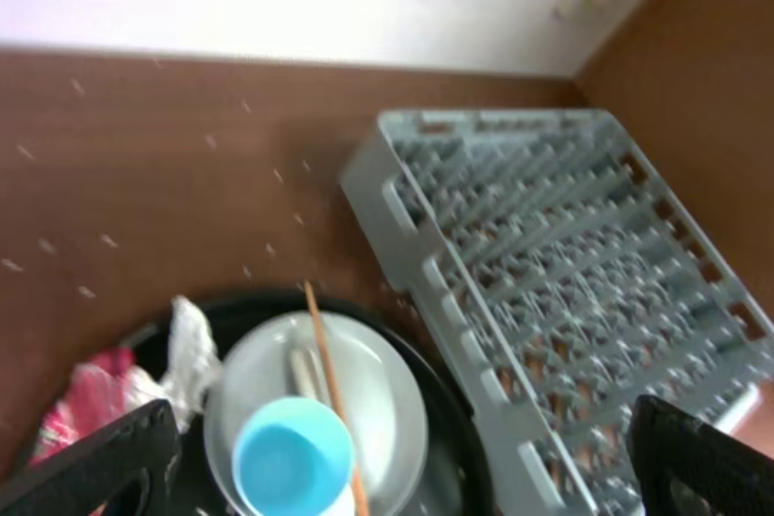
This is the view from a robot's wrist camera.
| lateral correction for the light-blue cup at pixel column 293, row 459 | left |
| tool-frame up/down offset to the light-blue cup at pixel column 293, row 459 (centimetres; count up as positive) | -19.0 |
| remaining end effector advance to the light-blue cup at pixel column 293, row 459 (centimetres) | 15.4 |
